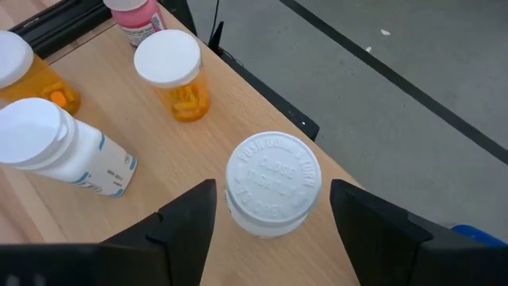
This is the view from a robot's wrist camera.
- Which half of the picture (right or left) would you mask so that the pink bottle located at [136, 14] stays visible?
[A] right
[B] left
- [A]
- If you moved straight from the lens to each object at the same pace, which trip, to the pink bottle located at [136, 14] or the white bottle located at [53, 146], would be slower?
[A] the pink bottle
[B] the white bottle
- [A]
- Suppose someone stood far beyond both objects, looking straight back toward the camera. Which would be farther from them, the pink bottle located at [136, 14] or the white bottle located at [53, 146]?
[A] the pink bottle
[B] the white bottle
- [B]
- If this photo were printed on thin paper, held up to a light and viewed from the back, on which side would the pink bottle located at [136, 14] be: left or right?
[A] left
[B] right
- [B]
- If you crop this photo from the bottom edge upward, is the white bottle located at [53, 146] the last of the two to be cut away, compared with the pink bottle located at [136, 14]?
[A] no
[B] yes
- [A]
- Would the centre of the photo get closer to the white bottle located at [53, 146] if the white bottle located at [53, 146] were nudged slightly rightward?
[A] yes
[B] no
- [A]
